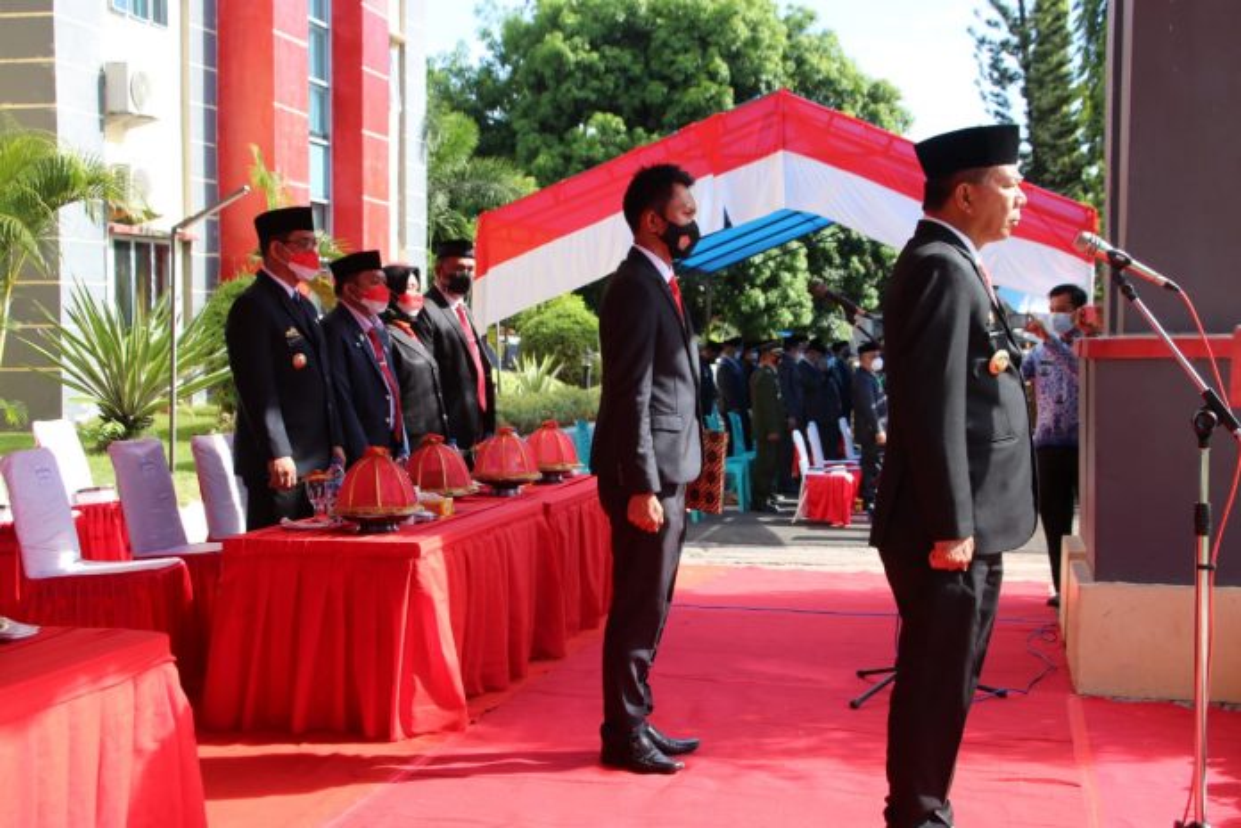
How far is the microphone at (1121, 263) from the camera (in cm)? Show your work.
Edge pixels: (1077, 236), (1180, 288)
Physical size across the view ≈ 28.6 cm
Size in pixels = √((1180 − 1077)² + (288 − 236)²) = 115 px
Focal length ≈ 1390 px
Depth = focal length × physical size ÷ size in pixels = 1390 × 28.6 ÷ 115 = 345.7 cm
